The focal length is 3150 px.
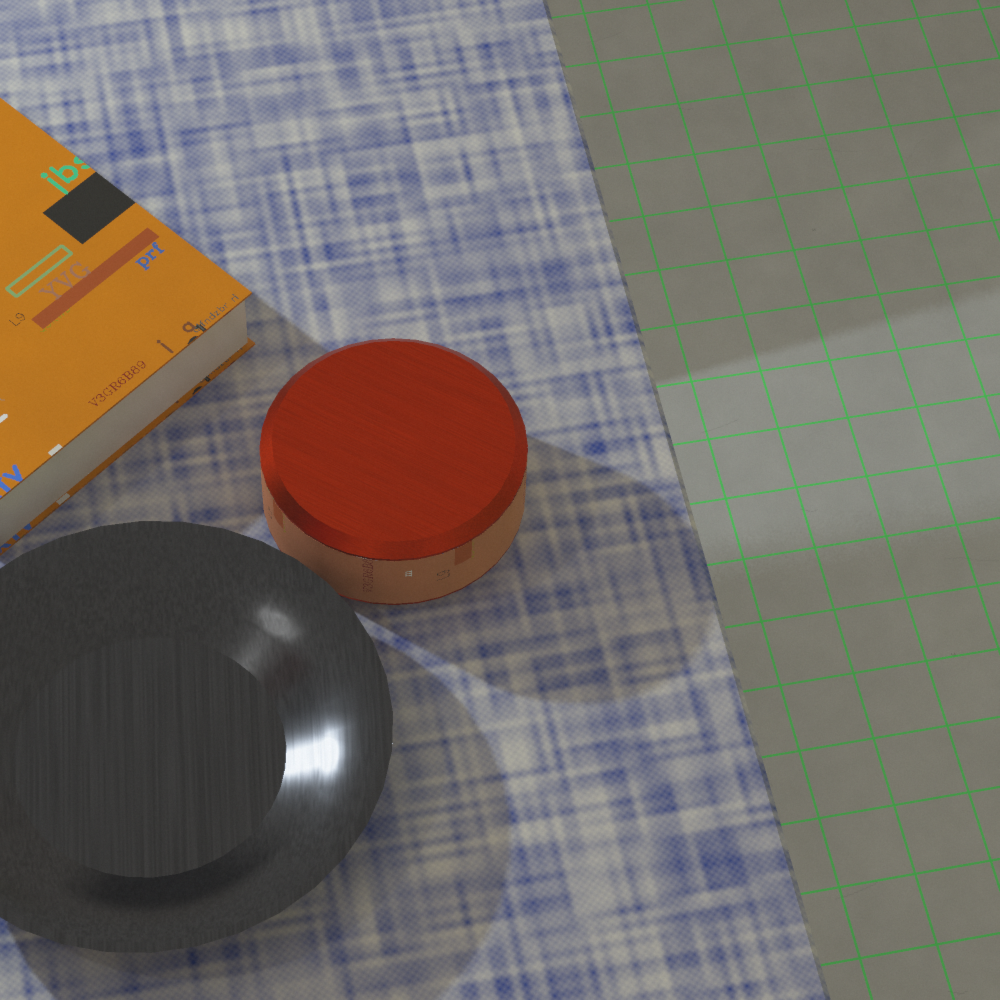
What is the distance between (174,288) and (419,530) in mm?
127

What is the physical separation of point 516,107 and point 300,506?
208mm

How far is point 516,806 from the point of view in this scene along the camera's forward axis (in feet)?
3.16

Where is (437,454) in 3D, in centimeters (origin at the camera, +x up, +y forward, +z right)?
(1.4, 99.1, -2.0)

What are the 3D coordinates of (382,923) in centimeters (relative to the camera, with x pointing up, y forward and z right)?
(-12.6, 94.0, -3.5)

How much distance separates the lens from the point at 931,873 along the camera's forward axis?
193.8 centimetres

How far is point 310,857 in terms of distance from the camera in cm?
93.2

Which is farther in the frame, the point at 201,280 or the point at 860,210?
the point at 860,210

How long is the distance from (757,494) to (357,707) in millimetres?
1151

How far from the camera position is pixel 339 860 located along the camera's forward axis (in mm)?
928

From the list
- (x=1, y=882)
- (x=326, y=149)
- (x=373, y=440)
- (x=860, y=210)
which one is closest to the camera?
(x=1, y=882)

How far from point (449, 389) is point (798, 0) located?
1.39 meters

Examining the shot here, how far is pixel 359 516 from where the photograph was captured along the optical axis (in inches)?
38.50

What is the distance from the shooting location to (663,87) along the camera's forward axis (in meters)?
2.28

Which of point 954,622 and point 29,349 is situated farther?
point 954,622

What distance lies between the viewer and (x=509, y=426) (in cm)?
99.8

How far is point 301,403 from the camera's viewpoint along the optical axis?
1.00m
